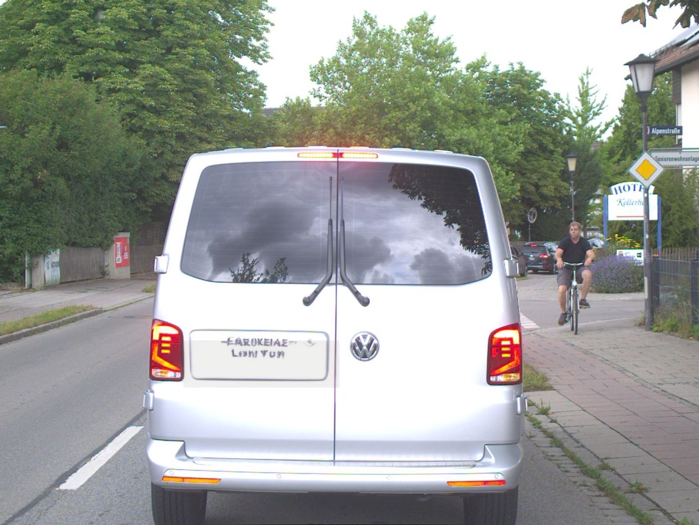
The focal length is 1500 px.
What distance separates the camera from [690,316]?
21723 millimetres

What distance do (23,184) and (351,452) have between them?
1299 inches

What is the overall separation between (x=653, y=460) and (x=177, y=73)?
137 ft

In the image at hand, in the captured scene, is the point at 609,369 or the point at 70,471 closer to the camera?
the point at 70,471

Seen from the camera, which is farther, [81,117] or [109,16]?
[109,16]

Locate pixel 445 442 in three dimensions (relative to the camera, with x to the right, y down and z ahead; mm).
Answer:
(438, 816, 6833)

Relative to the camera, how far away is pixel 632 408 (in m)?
13.4

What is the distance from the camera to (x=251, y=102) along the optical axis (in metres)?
56.9

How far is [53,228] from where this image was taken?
39.6 m

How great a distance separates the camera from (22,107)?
39.5 metres

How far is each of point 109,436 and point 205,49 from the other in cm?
4153

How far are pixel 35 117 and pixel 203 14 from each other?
1460 centimetres

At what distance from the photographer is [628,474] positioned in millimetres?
9834

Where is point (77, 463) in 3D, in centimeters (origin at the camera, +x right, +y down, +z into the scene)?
(-186, 136, 1023)

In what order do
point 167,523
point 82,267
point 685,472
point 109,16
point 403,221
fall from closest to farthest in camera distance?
point 403,221 < point 167,523 < point 685,472 < point 82,267 < point 109,16

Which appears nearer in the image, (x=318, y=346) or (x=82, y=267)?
(x=318, y=346)

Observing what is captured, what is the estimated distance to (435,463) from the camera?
6.85 metres

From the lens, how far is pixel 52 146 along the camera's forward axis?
38206mm

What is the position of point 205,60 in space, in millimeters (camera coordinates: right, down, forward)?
(-4997, -6974, 51909)

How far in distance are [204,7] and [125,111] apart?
22.6ft

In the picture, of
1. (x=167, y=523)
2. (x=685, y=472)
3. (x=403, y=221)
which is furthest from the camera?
(x=685, y=472)

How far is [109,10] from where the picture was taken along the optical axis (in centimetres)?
5212

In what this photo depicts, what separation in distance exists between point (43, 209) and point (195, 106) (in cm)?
1313
